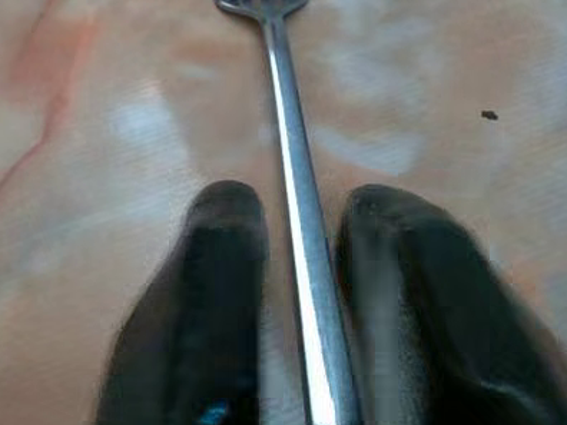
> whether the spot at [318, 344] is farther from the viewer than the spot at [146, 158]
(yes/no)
No.
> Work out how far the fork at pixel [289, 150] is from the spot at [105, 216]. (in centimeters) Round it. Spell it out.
Four centimetres.
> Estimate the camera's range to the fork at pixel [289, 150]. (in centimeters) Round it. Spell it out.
Twelve centimetres.
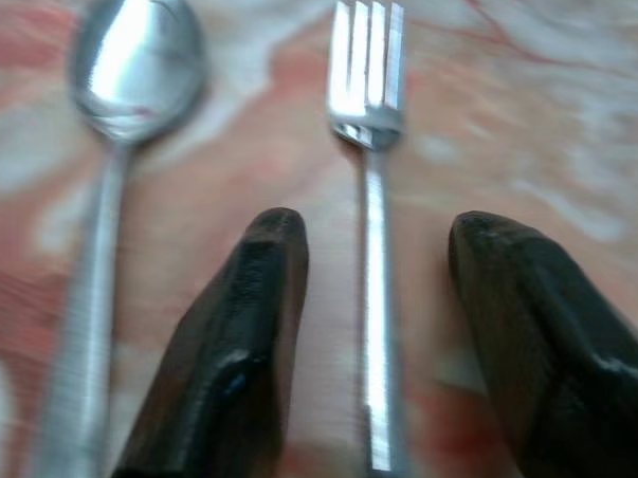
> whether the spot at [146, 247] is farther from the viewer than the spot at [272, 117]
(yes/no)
No.
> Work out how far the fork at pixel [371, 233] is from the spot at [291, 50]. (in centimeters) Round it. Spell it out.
Eight centimetres.
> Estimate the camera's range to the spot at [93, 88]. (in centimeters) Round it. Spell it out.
Twelve centimetres.
